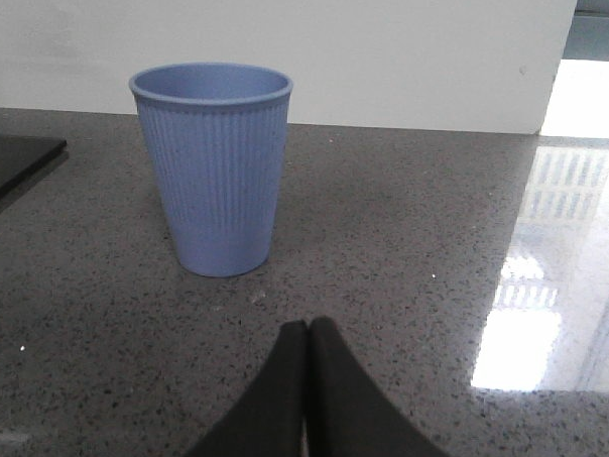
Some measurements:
the table at [410, 283] camera distance:
290 mm
the light blue cup at [210, 167] observed depth:
246 mm
camera range to the spot at [25, 46]:
518 mm
distance camera to the spot at [81, 244]:
318 mm
depth at the spot at [62, 47]:
517 mm
depth to the spot at [203, 216]:
264 mm
the spot at [174, 321] distance to camera:
255 mm
